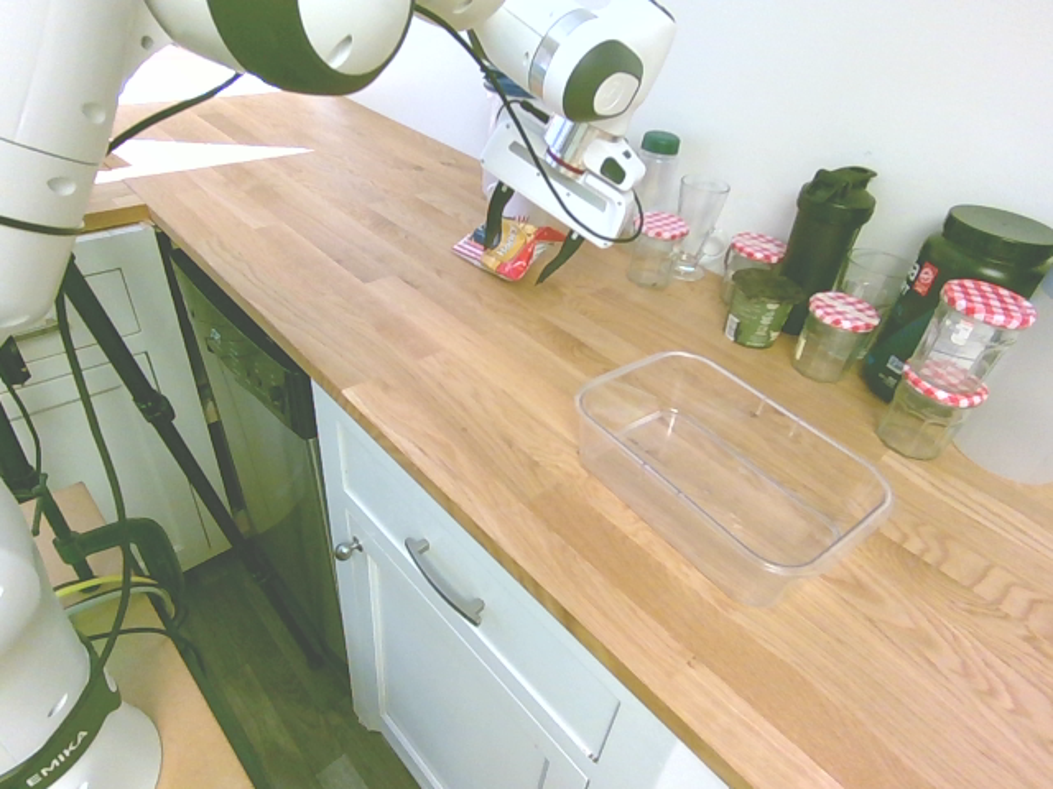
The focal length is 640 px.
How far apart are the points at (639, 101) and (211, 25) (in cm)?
52.2
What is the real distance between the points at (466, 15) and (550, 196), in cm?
35.7
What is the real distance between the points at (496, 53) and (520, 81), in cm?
3.7
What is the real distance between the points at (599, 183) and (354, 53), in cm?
49.0
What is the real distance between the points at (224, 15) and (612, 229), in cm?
55.2
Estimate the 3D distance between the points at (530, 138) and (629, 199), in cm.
14.0
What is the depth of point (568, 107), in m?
0.627
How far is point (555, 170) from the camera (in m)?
0.775
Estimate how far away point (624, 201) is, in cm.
75.0
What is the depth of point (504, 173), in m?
0.799
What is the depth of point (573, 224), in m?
0.794
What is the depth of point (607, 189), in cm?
74.9
